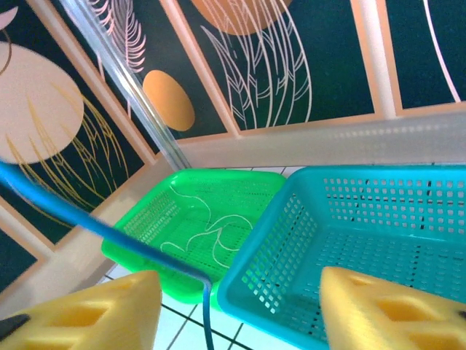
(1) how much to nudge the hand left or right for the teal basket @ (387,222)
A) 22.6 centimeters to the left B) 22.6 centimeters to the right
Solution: B
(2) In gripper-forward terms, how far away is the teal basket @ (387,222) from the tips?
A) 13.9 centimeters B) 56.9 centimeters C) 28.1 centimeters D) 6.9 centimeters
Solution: C
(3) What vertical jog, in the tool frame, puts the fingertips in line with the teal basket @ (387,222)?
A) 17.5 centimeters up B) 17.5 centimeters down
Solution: B
